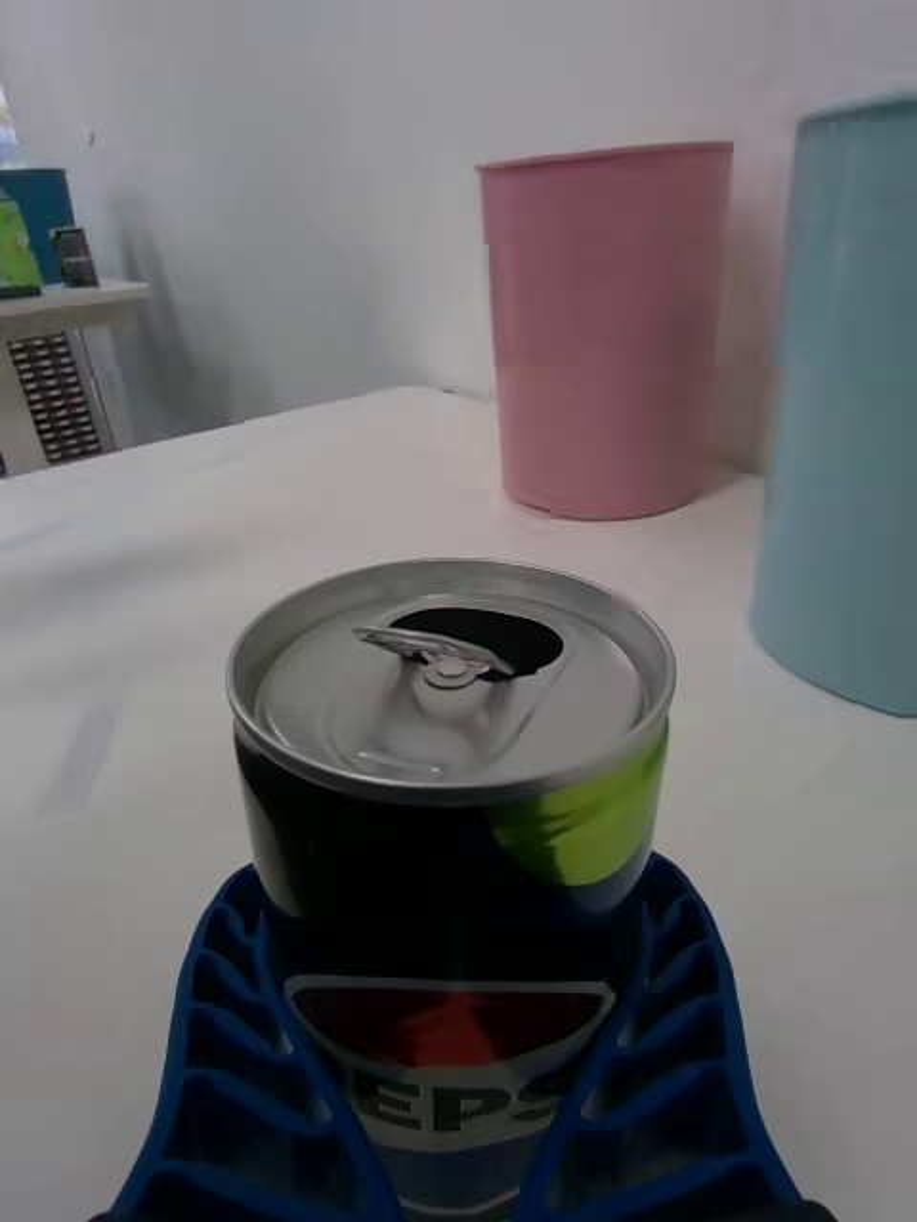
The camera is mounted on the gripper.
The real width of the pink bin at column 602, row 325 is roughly 146 millimetres.
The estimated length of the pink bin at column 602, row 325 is 221 millimetres.
